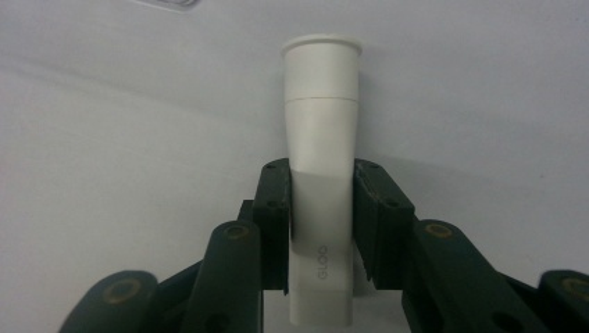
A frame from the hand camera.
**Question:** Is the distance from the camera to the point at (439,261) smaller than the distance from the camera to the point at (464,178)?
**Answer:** Yep.

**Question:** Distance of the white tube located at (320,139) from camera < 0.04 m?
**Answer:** Nope.

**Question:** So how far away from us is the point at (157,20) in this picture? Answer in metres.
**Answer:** 0.124 m.

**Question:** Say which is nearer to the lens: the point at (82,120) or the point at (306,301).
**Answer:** The point at (306,301).

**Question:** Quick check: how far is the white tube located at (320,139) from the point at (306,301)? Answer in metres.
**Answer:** 0.050 m.

